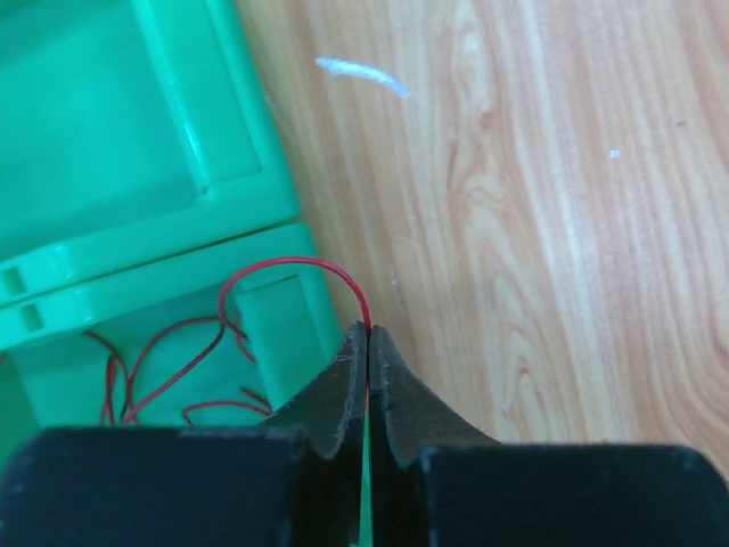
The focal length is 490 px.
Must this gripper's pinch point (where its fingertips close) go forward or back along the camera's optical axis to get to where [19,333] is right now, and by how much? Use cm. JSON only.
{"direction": "back", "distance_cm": 2.4}

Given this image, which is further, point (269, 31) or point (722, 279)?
point (269, 31)

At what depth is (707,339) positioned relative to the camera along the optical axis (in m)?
0.157

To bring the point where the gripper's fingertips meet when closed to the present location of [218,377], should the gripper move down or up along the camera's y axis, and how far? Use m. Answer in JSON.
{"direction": "down", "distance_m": 0.024}

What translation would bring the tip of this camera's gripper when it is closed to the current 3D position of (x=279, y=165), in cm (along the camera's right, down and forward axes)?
(-2.8, -5.2, 0.4)

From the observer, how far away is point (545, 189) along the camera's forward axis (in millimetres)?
161

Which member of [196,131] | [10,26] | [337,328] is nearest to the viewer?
[196,131]

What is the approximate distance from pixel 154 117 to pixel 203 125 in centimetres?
6.2

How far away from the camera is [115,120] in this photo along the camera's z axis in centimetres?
19.2

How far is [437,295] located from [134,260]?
0.100 metres

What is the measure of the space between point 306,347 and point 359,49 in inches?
3.97

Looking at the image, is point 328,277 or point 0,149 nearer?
point 328,277

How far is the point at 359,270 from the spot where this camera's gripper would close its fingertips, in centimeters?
3.9

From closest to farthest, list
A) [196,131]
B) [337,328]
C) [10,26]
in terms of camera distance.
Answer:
[196,131] < [337,328] < [10,26]

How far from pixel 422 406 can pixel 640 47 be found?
0.432 feet

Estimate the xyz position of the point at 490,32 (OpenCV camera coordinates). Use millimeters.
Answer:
(40, -77, 156)

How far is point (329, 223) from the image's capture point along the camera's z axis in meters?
0.182

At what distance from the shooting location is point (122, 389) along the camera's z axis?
0.218 m

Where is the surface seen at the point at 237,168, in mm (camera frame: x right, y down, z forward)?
(-37, -31, 144)

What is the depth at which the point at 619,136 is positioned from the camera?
15.2 centimetres

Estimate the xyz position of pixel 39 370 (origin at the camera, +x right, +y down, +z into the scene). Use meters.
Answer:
(-0.151, 0.045, 0.228)

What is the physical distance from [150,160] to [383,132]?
0.092 meters

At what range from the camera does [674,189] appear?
0.151m

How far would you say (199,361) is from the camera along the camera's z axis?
0.205 meters

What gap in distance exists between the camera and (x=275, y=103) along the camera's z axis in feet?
0.583

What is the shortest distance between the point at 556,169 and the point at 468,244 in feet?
0.123

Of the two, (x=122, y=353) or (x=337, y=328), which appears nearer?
(x=337, y=328)
